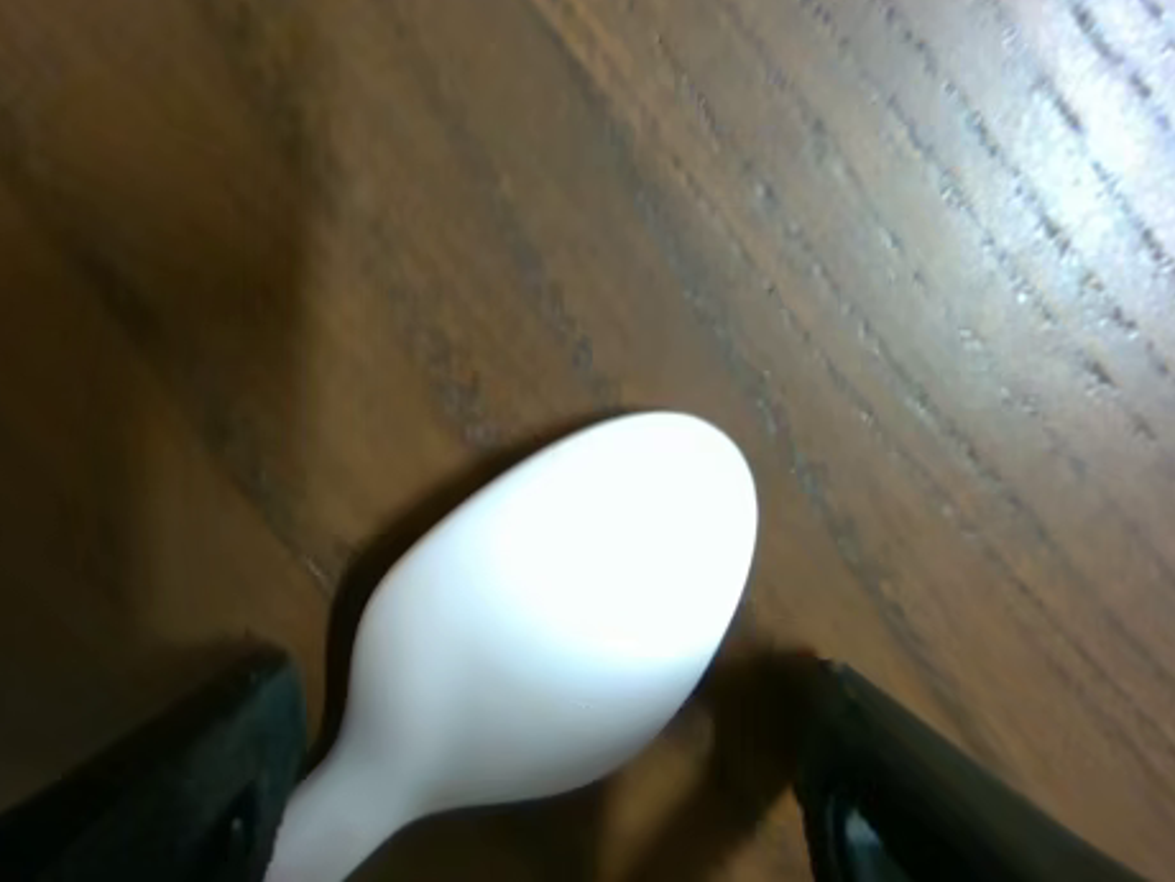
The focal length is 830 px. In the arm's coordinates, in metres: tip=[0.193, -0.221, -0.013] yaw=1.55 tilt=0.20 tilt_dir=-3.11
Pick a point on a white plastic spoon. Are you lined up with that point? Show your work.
White plastic spoon: at (547, 614)
Spot straight below the gripper: (542, 722)
Error right in the picture ~ 0.001 m
Error up in the picture ~ 0.015 m
Picture right, in the arm's axes = (cos(yaw), sin(yaw)) = (cos(1.55), sin(1.55)) = (0.021, 1.000)
Picture up, in the arm's axes = (-sin(yaw), cos(yaw)) = (-1.000, 0.021)
Move = error right * picture right + error up * picture up = 0.001 * (0.021, 1.000) + 0.015 * (-1.000, 0.021) = (-0.015, 0.001) m
Target = tip + move = (0.193, -0.221) + (-0.015, 0.001) = (0.178, -0.220) m
Distance to move = sqrt((-0.015)**2 + 0.001**2) = 0.015 m
Lined up (within 0.02 m)? 0.015 < 0.02, so yes
